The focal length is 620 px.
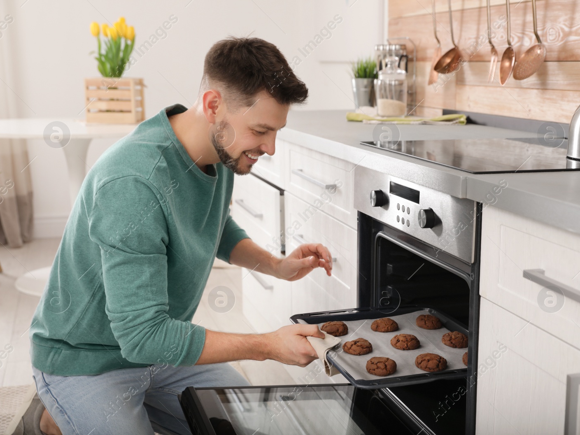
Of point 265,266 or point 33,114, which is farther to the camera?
point 33,114

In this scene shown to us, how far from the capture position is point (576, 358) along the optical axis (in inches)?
33.6

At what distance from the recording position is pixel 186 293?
1.34 m

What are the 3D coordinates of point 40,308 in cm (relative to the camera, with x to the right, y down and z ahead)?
(-54, 20, 135)

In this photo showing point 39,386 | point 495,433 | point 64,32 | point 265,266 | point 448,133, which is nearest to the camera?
point 495,433

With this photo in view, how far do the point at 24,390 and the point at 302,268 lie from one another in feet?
4.28

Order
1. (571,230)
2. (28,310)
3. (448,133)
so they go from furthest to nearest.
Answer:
(28,310) > (448,133) > (571,230)

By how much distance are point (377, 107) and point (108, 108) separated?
5.01 feet

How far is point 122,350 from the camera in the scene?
1.11 meters

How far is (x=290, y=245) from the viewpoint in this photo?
2026 millimetres

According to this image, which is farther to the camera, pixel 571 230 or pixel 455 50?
pixel 455 50

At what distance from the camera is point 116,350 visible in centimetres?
133

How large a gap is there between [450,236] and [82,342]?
79 centimetres

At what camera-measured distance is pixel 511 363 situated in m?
0.99

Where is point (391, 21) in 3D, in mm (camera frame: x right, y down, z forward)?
(432, -837, 2612)

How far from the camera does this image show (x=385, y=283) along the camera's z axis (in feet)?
4.79

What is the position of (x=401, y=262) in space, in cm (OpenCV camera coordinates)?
(27, 11, 146)

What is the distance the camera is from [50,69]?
13.3ft

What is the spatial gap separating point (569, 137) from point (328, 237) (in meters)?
0.67

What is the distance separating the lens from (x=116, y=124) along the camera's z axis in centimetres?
316

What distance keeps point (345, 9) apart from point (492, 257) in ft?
8.97

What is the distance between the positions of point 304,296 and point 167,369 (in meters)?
0.61

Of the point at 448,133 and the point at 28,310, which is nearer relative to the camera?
the point at 448,133
